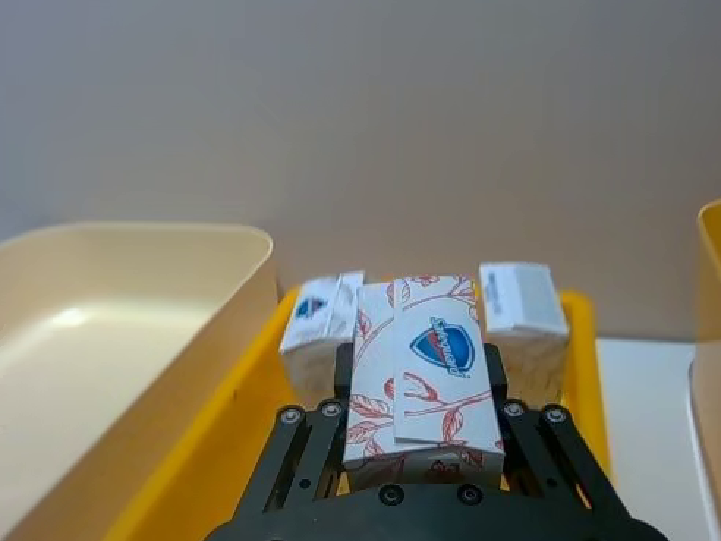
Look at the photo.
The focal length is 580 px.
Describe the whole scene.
A black gripper holds a white box with a red leafy pattern and a blue shield-shaped logo above a yellow bin. Two more white boxes are behind it, with a cream bin on the left and part of another container at the right edge. A plain grey wall fills the background.

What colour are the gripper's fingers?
Black

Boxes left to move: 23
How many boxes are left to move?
23 boxes

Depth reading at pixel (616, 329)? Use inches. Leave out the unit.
15.7

